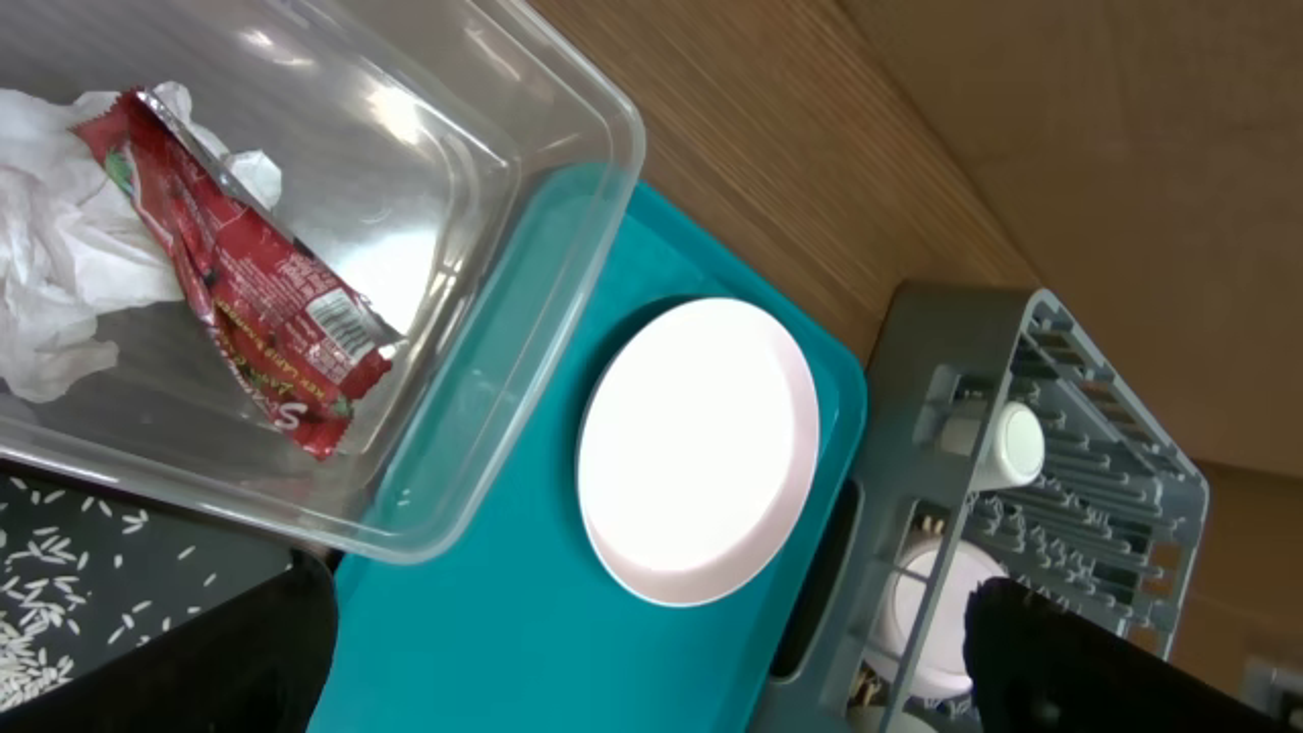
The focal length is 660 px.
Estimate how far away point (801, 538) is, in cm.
47.6
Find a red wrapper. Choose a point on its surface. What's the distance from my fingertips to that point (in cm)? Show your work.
Where the fingertips would meet: at (648, 603), depth ≈ 9.5 cm
Red wrapper: at (292, 322), depth ≈ 26.1 cm
Forward = object depth - fingertip depth = 26.1 - 9.5 = 16.6 cm
Right of the fingertips ≈ -14.3 cm
Down from the fingertips ≈ -5.2 cm
Total distance = sqrt(forward^2 + right^2 + down^2) = sqrt(16.6^2 + (-14.3)^2 + (-5.2)^2) = 22.5 cm
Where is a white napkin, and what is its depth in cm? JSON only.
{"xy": [84, 261], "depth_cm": 21.4}
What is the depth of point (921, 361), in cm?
48.7
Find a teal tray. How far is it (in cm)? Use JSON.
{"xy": [499, 640], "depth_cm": 35.3}
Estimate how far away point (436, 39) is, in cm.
25.9
